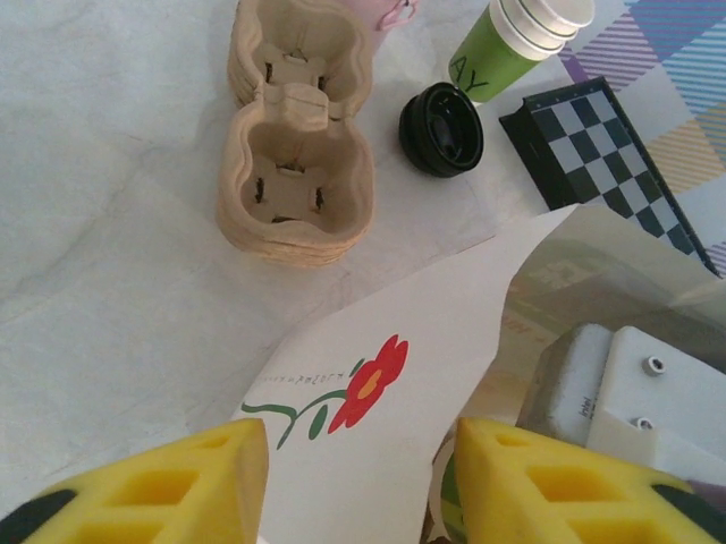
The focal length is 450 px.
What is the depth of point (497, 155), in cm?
51.9
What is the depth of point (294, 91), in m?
0.318
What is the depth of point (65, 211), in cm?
31.0
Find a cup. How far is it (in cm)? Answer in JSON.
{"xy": [495, 56], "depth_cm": 44.7}
